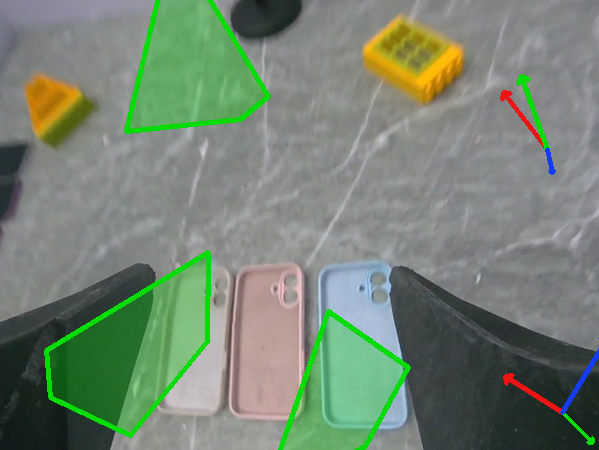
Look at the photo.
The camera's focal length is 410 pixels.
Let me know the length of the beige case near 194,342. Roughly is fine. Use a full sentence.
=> In the real world, the longest dimension of the beige case near 194,342 is about 16 centimetres.
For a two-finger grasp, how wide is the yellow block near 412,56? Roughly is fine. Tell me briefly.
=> Edge to edge, the yellow block near 412,56 spans 7 centimetres.
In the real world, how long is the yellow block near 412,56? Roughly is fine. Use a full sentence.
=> The span of the yellow block near 412,56 along its longest direction is 11 centimetres.
